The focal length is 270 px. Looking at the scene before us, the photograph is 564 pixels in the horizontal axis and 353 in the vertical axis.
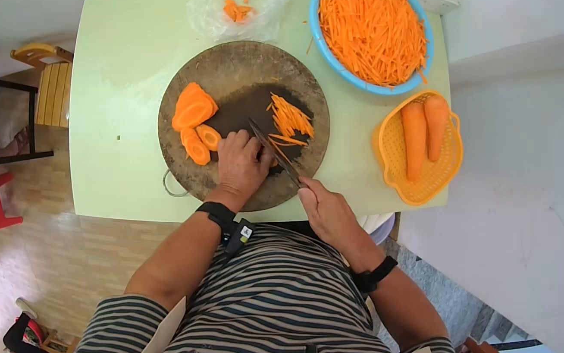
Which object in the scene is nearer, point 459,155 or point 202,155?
point 202,155

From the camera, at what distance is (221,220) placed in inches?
16.11

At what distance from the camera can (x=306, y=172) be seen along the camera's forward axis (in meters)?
0.527

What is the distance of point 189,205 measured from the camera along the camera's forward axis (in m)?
0.514

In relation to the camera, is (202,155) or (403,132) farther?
(403,132)

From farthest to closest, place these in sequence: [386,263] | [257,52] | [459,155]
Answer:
[459,155] > [257,52] > [386,263]

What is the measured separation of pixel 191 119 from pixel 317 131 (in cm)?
24.3

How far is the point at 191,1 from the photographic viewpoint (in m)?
0.420

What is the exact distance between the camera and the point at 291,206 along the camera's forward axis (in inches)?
23.59

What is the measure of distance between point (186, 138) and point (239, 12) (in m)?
0.288

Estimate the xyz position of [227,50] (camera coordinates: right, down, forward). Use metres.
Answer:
(-0.105, -0.242, 0.463)

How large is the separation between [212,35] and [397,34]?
0.356 metres

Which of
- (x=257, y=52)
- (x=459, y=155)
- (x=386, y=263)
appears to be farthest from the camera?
(x=459, y=155)

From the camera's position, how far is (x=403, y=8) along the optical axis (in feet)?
1.317

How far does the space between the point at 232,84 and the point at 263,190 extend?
213 millimetres

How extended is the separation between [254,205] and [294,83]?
0.249 m

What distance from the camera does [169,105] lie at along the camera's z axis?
18.18 inches

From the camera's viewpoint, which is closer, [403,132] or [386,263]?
[386,263]

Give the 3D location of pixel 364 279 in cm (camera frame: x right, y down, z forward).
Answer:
(13.1, 16.6, 38.7)

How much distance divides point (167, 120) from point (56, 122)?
825 millimetres

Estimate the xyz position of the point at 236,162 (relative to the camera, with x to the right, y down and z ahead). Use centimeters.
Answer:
(-7.6, -2.3, 44.5)

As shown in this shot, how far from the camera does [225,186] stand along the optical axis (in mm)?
458

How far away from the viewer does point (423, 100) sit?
1.755 feet
